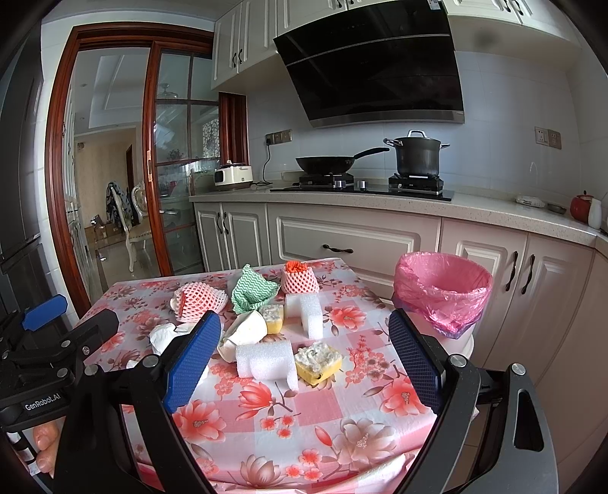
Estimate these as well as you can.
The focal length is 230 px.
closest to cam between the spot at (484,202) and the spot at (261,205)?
the spot at (484,202)
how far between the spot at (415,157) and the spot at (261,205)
718 millimeters
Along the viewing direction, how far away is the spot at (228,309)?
503 millimeters
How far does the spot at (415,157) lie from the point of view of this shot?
801 millimeters
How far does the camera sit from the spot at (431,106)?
856 millimeters
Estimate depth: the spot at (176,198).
1581 millimeters
